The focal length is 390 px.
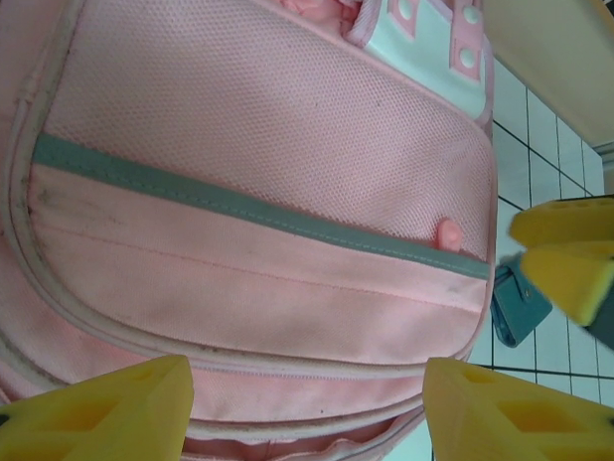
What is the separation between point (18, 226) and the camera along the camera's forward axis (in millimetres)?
120

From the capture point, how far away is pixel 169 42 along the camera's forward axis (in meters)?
0.146

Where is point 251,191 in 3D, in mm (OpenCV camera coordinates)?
(-22, -16, 159)

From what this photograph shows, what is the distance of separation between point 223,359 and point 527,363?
45.0cm

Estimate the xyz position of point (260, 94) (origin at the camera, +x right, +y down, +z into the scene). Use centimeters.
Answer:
(-1.9, -5.7, 16.5)

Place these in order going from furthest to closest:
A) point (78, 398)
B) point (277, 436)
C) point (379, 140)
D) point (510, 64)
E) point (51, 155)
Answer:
point (510, 64), point (379, 140), point (277, 436), point (51, 155), point (78, 398)

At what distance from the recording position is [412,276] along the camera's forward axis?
0.188 m

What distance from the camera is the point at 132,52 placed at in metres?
0.139

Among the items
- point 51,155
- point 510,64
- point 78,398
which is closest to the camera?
point 78,398

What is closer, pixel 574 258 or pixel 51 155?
pixel 51 155

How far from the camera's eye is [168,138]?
144 millimetres

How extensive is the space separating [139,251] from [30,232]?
0.033 metres

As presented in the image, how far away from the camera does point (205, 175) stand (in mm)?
149

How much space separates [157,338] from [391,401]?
0.378 feet

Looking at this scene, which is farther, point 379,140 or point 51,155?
point 379,140

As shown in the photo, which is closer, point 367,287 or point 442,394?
point 442,394

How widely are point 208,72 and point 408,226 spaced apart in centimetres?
11.6

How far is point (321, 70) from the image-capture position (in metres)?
0.180

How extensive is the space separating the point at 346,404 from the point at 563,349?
492mm

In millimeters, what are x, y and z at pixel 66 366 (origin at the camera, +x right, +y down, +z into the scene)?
(-82, 46, 131)

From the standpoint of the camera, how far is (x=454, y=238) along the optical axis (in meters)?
0.207

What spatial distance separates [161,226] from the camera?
0.451 ft

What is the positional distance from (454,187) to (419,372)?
3.95 inches
